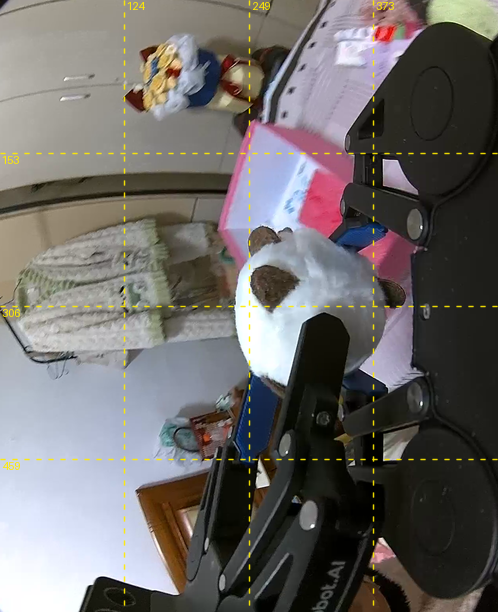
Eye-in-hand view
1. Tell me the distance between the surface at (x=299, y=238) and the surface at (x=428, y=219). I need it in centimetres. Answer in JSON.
{"estimate_cm": 6.8}
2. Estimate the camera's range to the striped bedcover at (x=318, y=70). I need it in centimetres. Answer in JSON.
{"estimate_cm": 37.5}
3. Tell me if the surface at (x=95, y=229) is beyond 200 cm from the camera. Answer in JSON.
{"estimate": false}
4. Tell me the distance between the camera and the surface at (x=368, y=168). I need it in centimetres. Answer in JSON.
{"estimate_cm": 8.4}
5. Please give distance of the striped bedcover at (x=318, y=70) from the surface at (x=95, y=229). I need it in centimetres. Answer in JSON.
{"estimate_cm": 116.2}
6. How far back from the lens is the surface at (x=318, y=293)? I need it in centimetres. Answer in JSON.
{"estimate_cm": 10.6}
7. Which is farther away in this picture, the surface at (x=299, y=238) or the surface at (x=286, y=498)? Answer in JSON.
{"estimate": "surface at (x=299, y=238)"}
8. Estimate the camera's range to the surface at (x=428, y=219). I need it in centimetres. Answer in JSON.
{"estimate_cm": 5.1}
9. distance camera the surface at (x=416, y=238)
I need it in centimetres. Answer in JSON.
{"estimate_cm": 5.4}
